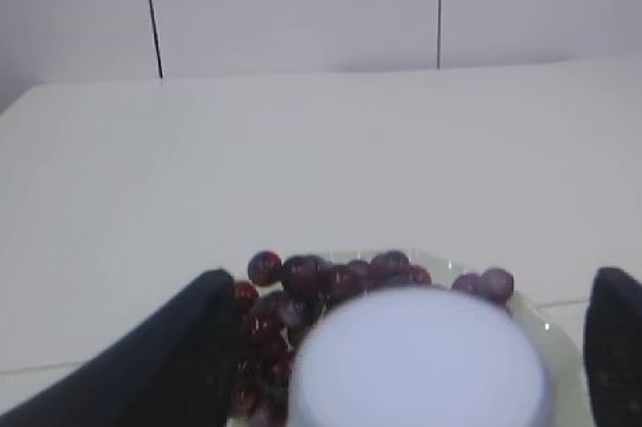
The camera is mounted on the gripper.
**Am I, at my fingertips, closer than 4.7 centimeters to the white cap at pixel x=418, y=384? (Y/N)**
Y.

